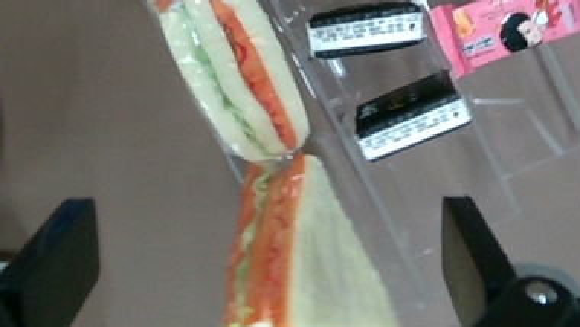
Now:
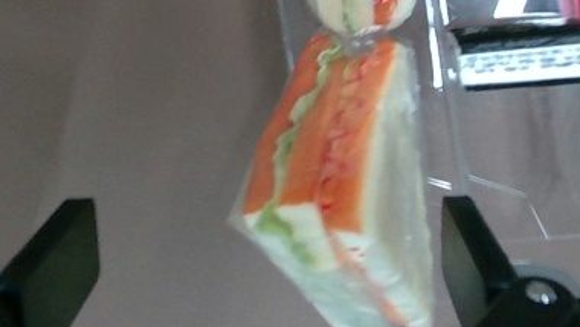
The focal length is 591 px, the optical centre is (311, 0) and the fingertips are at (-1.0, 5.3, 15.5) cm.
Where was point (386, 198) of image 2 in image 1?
[312, 293]
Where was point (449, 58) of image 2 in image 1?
[353, 142]
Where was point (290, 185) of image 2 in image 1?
[247, 309]
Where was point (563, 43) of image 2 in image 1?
[427, 111]
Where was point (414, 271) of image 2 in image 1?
[361, 315]
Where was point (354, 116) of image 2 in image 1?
[282, 237]
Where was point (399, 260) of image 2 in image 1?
[338, 323]
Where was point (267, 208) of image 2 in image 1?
out of view
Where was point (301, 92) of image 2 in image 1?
[246, 222]
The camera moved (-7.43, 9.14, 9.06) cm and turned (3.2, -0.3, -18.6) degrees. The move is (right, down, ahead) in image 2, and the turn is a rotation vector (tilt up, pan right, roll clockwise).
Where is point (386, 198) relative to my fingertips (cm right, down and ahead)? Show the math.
In image 1: (312, 293)
Lens distortion: small
With the camera's turn undone = (312, 293) rotated by (-3.2, 0.3, 18.6) degrees = (213, 320)
Parallax in x = 213 - 386 = -173 px
Pixels from centre = 213 - 311 = -98 px
Depth = (focal length * move right - pixels from centre * move ahead) / parallax = (591 * (-7.43) - (-98) * 9.06) / (-173) = (-4391.13 - (-887.88)) / (-173) = -3503.25 / (-173) = 20.2 cm
Right of the camera = (x - centre x) * depth / focal length = (386 - 311) * 20.2 / 591 = 2.6 cm
Down from the camera = (y - centre y) * depth / focal length = (198 - 0) * 20.2 / 591 = 6.8 cm
From the fingertips = (right, down, depth) - fingertips = (2.6, 6.8, 20.2) - (-1.0, 5.3, 15.5) = (3.6, 1.5, 4.7) cm
Between the fingers? no
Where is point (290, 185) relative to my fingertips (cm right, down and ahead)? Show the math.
In image 1: (247, 309)
Lens distortion: small
With the camera's turn undone = (247, 309) rotated by (-3.2, 0.3, 18.6) degrees = (145, 314)
Parallax in x = 145 - 290 = -145 px
Pixels from centre = 145 - 311 = -166 px
Depth = (focal length * move right - pixels from centre * move ahead) / parallax = (591 * (-7.43) - (-166) * 9.06) / (-145) = (-4391.13 - (-1503.96)) / (-145) = -2887.17 / (-145) = 19.9 cm
Right of the camera = (x - centre x) * depth / focal length = (290 - 311) * 19.9 / 591 = -0.7 cm
Down from the camera = (y - centre y) * depth / focal length = (185 - 0) * 19.9 / 591 = 6.2 cm
From the fingertips = (right, down, depth) - fingertips = (-0.7, 6.2, 19.9) - (-1.0, 5.3, 15.5) = (0.3, 0.9, 4.4) cm
Between the fingers? no
